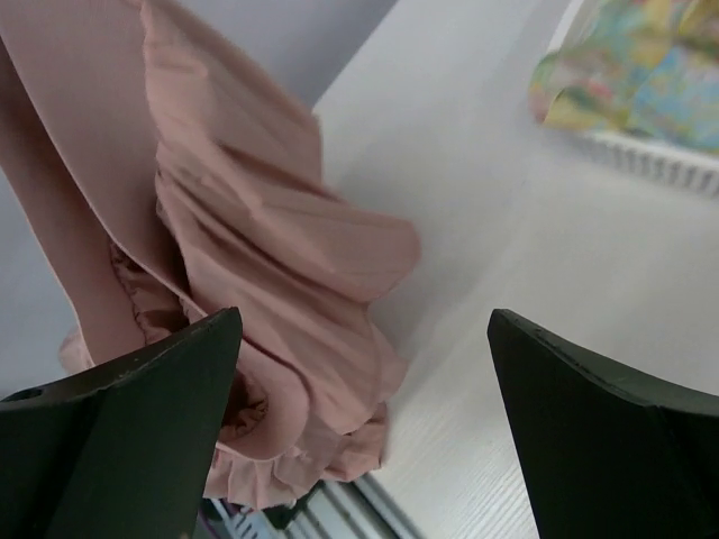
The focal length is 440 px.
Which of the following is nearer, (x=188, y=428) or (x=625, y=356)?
(x=188, y=428)

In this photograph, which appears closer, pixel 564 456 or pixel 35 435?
pixel 35 435

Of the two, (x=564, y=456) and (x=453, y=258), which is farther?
(x=453, y=258)

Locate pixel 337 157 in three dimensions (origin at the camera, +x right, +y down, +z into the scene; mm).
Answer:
(-28, -154, 589)

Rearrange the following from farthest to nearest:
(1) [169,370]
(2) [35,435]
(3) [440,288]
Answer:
1. (3) [440,288]
2. (1) [169,370]
3. (2) [35,435]

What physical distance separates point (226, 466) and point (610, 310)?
0.36 meters

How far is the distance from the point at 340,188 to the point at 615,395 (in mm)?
514

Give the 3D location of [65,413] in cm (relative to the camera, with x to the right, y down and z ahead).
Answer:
(-4.4, 2.1, 6.6)

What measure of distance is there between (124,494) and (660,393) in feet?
0.33

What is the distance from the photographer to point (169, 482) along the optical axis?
0.330 ft

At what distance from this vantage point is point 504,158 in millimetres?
483

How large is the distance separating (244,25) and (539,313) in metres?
0.49

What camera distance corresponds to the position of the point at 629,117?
337 millimetres

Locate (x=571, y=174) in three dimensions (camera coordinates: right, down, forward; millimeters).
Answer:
(216, -100, 445)

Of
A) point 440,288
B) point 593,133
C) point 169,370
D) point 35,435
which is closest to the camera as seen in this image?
point 35,435

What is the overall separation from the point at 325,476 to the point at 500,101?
449 mm

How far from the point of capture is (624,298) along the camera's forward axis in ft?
1.27

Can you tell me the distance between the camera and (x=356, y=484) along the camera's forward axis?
43.8cm

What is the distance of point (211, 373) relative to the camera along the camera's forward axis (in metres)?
0.12

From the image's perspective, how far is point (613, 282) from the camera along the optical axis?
1.297ft

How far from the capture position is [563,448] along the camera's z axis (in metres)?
0.10

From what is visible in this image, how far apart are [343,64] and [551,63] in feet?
1.32

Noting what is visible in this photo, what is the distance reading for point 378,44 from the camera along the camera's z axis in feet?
2.05
